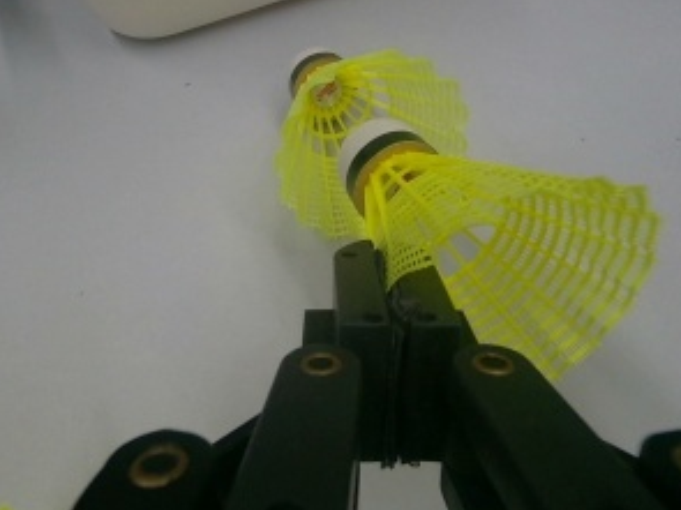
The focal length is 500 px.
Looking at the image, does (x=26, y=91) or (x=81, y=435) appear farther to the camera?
(x=26, y=91)

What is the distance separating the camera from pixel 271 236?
0.181m

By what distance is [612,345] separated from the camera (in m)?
0.155

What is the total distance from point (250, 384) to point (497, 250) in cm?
8.8

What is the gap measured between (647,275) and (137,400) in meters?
0.169

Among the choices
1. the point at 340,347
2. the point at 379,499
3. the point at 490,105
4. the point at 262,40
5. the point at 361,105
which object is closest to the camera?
the point at 340,347

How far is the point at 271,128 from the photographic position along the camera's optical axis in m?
0.209

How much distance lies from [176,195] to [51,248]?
0.048 m

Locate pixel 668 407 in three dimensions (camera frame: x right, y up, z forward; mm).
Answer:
(95, -44, 146)

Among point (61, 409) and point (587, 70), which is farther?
point (587, 70)

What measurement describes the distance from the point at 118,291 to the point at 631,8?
26.9 centimetres

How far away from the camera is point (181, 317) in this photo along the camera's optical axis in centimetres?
16.5

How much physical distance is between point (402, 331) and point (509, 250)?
90 mm

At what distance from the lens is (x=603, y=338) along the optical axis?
6.13 inches

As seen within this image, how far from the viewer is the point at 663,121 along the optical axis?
20.5 centimetres

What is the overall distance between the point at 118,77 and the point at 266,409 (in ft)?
0.712

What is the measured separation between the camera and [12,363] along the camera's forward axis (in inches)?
6.22

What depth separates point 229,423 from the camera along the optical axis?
14.7 centimetres

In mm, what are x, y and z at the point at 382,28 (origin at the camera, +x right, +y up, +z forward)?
(20, 110, 243)

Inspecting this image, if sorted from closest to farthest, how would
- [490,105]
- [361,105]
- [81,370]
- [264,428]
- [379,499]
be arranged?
1. [264,428]
2. [379,499]
3. [81,370]
4. [361,105]
5. [490,105]

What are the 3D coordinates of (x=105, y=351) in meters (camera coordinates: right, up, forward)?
(-0.075, -0.031, 0.159)

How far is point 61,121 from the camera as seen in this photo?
216 millimetres

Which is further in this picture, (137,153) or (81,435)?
(137,153)
